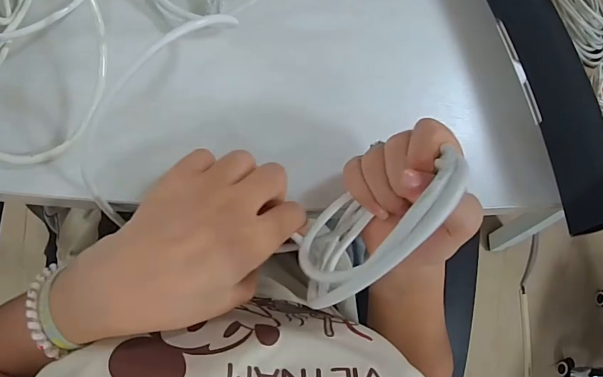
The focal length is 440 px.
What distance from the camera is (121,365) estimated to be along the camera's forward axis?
204 mm

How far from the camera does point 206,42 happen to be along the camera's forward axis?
30.0 cm

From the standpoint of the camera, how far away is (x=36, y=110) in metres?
0.250

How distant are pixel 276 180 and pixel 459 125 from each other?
185 millimetres

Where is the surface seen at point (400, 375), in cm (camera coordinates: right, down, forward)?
(6.4, 11.2, 24.5)

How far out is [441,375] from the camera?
0.372 m

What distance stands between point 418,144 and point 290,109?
4.34 inches

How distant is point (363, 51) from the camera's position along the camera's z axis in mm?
343

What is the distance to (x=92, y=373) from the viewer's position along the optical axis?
0.198 metres

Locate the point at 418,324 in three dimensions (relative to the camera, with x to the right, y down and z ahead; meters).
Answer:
(0.093, 0.104, 0.320)

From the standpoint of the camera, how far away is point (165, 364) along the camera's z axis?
8.27 inches

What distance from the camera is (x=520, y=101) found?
381 millimetres

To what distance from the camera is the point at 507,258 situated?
48.85 inches

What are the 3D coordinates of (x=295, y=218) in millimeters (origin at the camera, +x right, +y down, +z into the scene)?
(-3, 17, 256)
